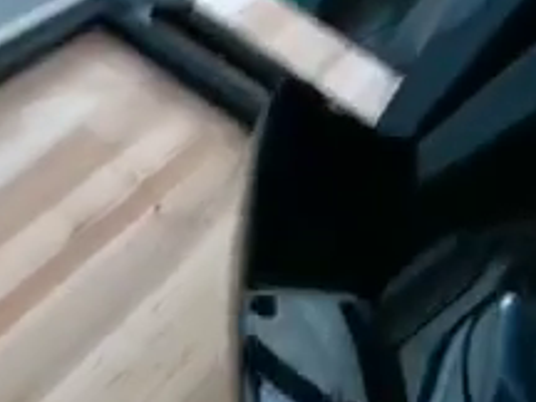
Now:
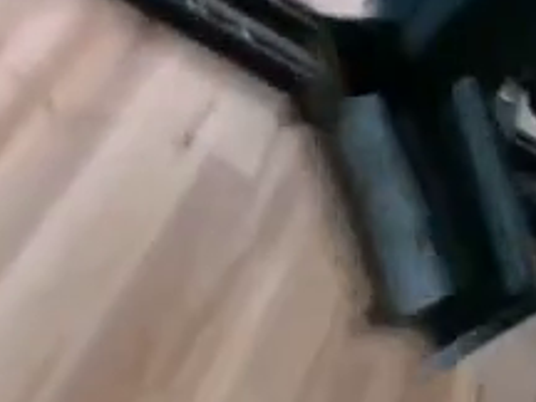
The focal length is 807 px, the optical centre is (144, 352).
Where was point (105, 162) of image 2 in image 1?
[200, 262]
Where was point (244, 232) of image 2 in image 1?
hidden
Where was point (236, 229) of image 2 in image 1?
hidden
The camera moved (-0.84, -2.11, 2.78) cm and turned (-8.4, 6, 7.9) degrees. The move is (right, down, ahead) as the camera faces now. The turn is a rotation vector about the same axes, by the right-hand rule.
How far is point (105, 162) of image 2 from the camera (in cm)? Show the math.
Same point in image 1: (200, 262)
Lens distortion: small
With the camera's turn undone = (200, 262) rotated by (8.4, -6, -7.9) degrees = (94, 139)
Disparity in y = 139 − 162 = -23 px
Pixels from centre = 139 − 352 = -213 px
Depth = (focal length × move down − pixels from centre × move ahead) ÷ disparity = (807 × (-2.11) − (-213) × 2.78) ÷ (-23) = (-1702.77 − (-592.14)) ÷ (-23) = -1110.63 ÷ (-23) = 48.3 cm
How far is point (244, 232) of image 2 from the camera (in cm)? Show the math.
Same point in image 1: hidden, so can't triangulate
Depth by eye ≈ 49.2 cm
